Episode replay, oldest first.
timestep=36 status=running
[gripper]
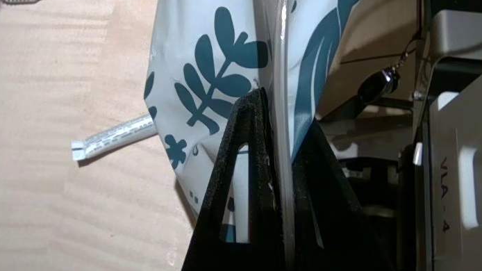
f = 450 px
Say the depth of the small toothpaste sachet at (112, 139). roughly 0.265 metres
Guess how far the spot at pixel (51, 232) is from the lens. roughly 0.252 metres
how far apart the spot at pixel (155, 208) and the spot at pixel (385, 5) roughly 1.107 metres
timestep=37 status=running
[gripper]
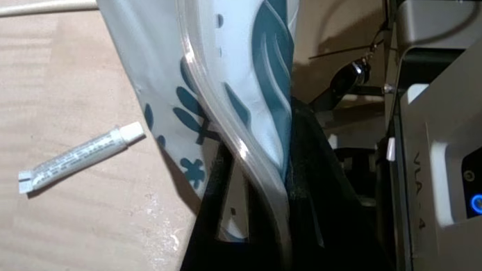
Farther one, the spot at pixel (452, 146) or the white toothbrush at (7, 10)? the spot at pixel (452, 146)
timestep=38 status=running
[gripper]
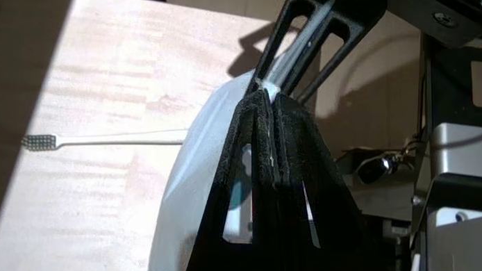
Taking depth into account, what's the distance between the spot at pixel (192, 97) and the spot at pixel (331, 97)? roughly 0.865 metres
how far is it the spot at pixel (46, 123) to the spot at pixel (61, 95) roughly 0.023 metres
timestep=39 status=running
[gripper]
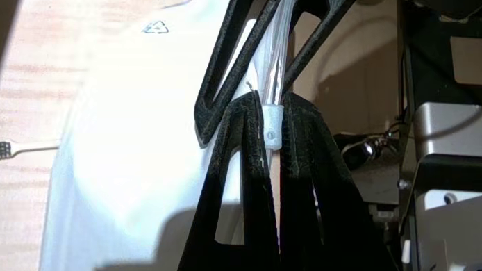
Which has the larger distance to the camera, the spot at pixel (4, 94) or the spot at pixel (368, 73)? the spot at pixel (368, 73)
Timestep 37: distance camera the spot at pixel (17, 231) roughly 0.244 metres
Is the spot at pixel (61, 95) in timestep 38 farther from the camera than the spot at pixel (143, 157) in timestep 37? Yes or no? yes
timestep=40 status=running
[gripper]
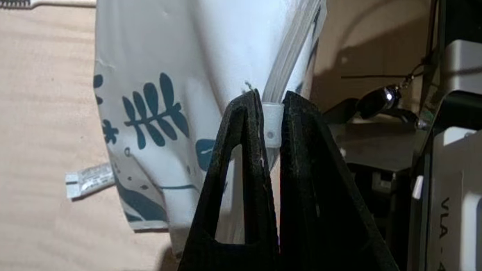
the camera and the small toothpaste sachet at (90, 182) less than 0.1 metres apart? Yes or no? no
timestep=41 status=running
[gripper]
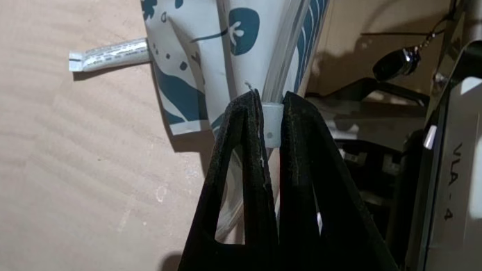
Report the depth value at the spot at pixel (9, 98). roughly 0.231 metres
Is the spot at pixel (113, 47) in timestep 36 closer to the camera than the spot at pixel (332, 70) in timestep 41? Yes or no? yes
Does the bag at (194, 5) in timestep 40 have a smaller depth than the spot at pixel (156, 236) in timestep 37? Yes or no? yes
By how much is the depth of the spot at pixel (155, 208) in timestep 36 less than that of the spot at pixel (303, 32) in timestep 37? 0.874 metres
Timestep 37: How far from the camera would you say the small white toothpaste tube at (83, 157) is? roughly 0.254 metres
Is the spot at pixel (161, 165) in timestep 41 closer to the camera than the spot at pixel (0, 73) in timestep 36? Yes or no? yes
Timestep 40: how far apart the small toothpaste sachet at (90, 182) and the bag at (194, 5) roughly 0.137 metres
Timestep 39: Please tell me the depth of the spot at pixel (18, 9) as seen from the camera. roughly 0.316 metres
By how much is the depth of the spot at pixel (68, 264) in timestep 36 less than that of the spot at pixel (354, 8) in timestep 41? 0.882 metres
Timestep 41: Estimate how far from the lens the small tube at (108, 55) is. roughly 0.236 metres
